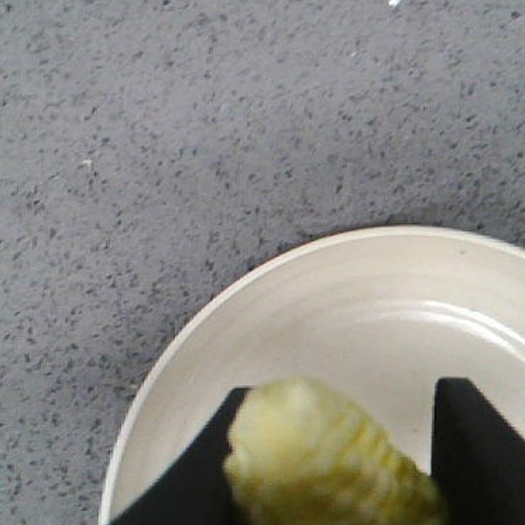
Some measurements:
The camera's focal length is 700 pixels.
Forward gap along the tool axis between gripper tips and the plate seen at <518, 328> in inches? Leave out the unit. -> 4.6
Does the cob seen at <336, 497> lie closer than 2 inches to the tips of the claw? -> yes
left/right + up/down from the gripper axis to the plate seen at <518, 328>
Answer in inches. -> right: 2.4, then down: 1.7
